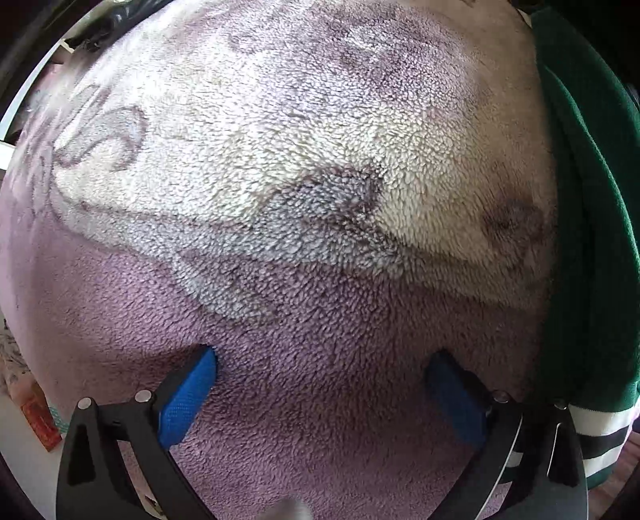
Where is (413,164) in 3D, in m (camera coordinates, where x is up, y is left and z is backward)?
(0.041, -0.035, -0.083)

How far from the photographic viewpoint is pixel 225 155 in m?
0.085

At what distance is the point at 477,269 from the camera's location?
85 mm

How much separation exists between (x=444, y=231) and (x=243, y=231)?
0.248 feet

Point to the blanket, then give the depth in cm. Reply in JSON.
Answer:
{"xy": [280, 200], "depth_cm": 8.5}

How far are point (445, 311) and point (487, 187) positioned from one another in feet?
0.183

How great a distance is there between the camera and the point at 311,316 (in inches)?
3.48

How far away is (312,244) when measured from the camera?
8.7cm

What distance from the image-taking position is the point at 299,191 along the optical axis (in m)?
0.084

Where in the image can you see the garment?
(592, 200)

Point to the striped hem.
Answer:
(600, 436)

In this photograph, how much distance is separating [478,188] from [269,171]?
84mm

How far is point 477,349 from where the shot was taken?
0.086 metres

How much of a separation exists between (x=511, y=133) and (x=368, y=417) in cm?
15.0

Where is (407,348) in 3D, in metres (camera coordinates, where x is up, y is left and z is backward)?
(-0.030, -0.033, -0.088)

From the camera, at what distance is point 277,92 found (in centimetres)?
8.3

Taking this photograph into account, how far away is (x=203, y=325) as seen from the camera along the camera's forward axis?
0.293 feet
